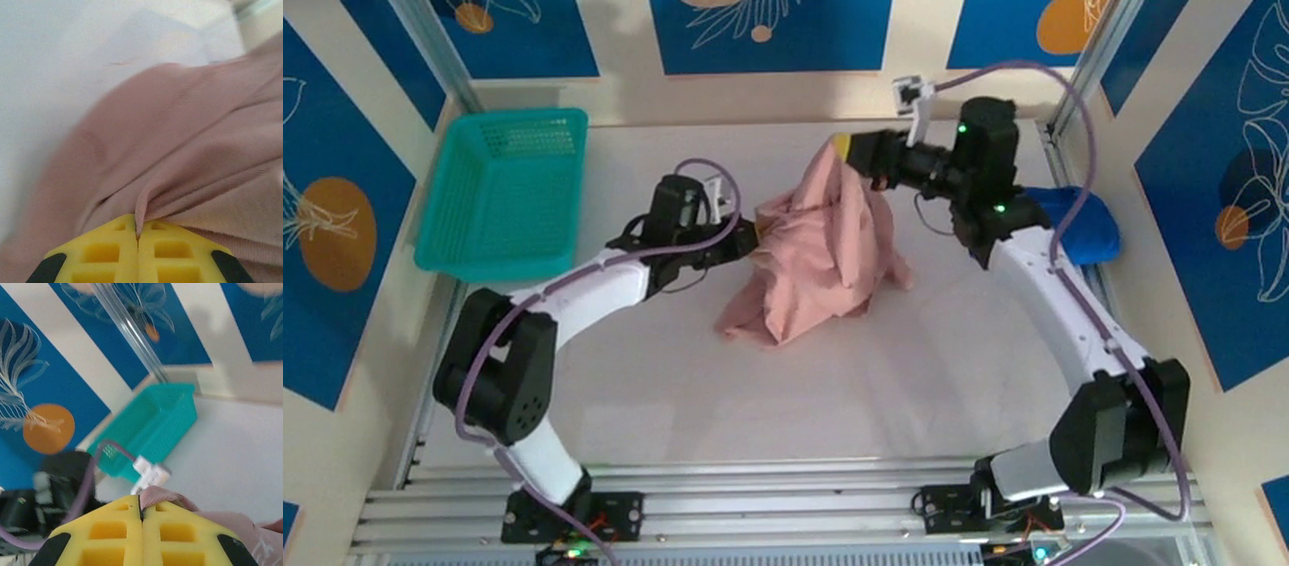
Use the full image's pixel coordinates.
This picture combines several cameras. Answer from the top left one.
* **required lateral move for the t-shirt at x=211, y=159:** Right
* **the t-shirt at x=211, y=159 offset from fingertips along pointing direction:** 0.5 in
